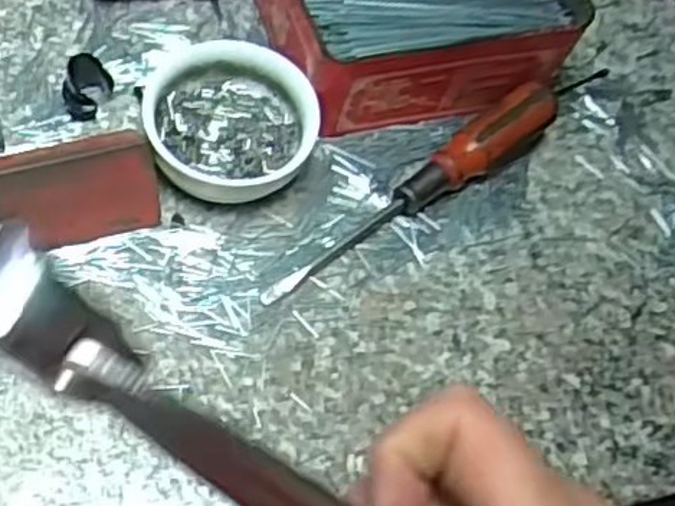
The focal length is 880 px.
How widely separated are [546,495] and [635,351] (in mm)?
195

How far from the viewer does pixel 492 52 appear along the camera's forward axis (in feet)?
1.297

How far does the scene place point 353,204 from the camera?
15.29 inches

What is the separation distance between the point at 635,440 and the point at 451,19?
0.188 m

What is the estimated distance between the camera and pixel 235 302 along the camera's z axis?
0.353 meters

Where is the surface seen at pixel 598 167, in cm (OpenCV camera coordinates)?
(11.1, -3.7, 43.1)

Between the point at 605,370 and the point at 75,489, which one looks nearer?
the point at 75,489

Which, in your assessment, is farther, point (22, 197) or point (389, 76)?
point (389, 76)

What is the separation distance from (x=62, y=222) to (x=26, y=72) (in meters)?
0.087

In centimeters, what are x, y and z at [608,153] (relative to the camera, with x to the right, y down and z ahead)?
(11.6, -4.3, 43.6)

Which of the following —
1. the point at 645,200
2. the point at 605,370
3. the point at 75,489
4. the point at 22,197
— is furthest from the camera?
the point at 645,200

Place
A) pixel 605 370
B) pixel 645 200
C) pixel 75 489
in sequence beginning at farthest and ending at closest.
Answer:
1. pixel 645 200
2. pixel 605 370
3. pixel 75 489

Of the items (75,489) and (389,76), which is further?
(389,76)

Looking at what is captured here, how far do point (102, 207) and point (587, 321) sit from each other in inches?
8.00

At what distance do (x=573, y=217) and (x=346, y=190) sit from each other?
9.9cm

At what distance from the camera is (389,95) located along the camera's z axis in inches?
15.51

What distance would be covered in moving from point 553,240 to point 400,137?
79mm

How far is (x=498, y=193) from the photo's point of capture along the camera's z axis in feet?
1.347

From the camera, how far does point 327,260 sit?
37.3cm

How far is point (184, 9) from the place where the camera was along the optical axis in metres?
0.425

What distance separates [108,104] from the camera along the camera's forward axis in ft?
1.270

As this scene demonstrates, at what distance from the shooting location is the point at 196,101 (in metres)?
0.389

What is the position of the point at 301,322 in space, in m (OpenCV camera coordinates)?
(-0.015, 0.028, 0.356)
